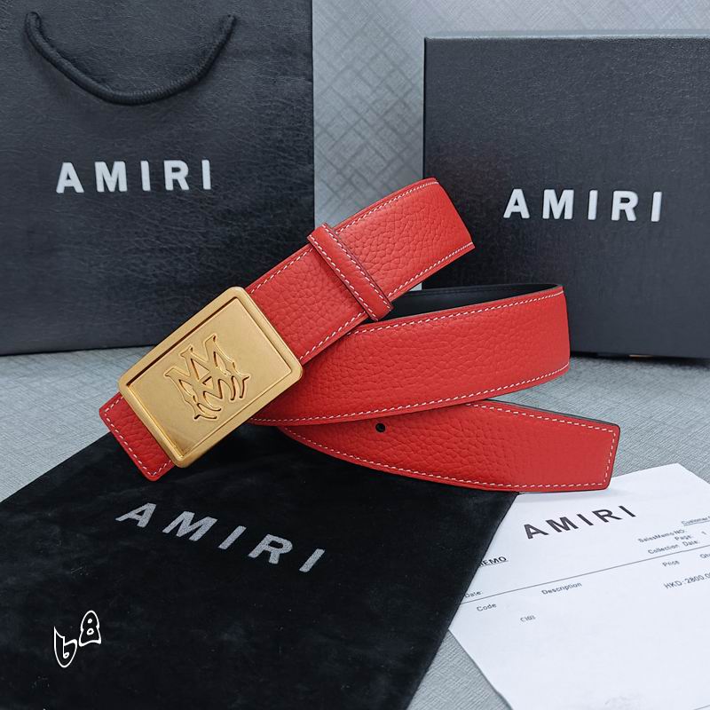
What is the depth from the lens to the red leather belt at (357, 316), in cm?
38.2
